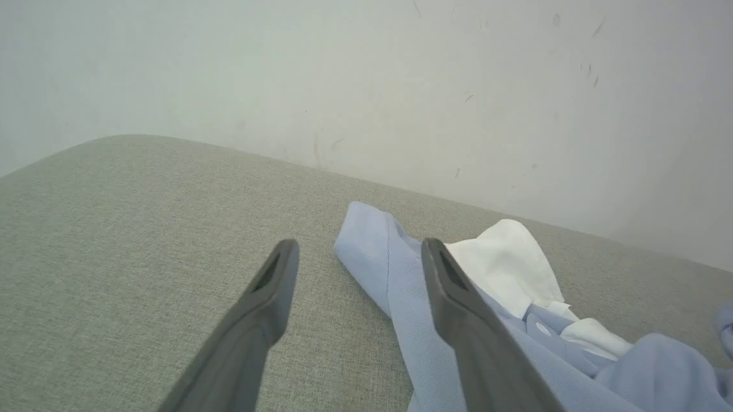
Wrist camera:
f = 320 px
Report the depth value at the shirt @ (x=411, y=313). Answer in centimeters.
around 18.6 centimeters
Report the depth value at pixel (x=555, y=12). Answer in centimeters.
around 43.1 centimeters
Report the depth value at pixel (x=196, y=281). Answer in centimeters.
around 22.5 centimeters
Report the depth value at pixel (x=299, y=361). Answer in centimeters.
around 18.9 centimeters
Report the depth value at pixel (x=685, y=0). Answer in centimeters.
around 39.9 centimeters
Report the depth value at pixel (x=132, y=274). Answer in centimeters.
around 22.1 centimeters
